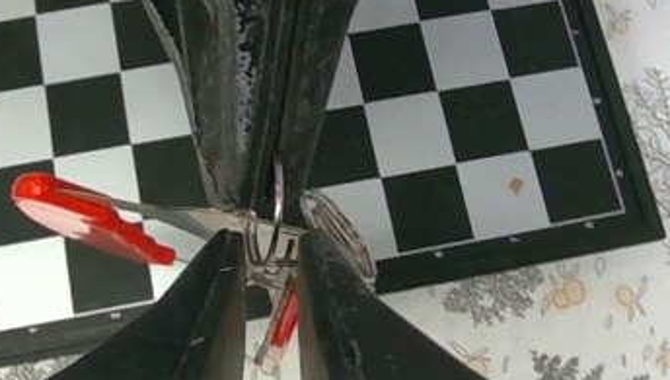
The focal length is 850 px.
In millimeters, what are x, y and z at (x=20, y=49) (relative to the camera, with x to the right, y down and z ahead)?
(-147, -66, 381)

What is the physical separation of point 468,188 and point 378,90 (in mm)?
61

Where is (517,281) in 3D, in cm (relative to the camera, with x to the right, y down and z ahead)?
(8.4, 4.2, 40.3)

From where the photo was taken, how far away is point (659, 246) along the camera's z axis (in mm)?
413

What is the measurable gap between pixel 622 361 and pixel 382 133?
0.151 meters

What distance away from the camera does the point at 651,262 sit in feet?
1.350

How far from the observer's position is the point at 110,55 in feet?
1.263

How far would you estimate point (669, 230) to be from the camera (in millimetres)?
416

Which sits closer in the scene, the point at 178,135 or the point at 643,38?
the point at 178,135

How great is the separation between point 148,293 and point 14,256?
2.42 inches

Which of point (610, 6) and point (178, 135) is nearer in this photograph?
point (178, 135)

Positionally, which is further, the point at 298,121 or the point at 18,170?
the point at 18,170

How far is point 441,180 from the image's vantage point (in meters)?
0.389

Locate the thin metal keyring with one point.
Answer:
(283, 230)

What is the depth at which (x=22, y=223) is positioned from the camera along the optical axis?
365 mm

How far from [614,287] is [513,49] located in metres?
0.121

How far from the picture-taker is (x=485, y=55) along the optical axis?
1.326ft

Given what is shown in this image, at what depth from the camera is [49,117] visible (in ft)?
1.232
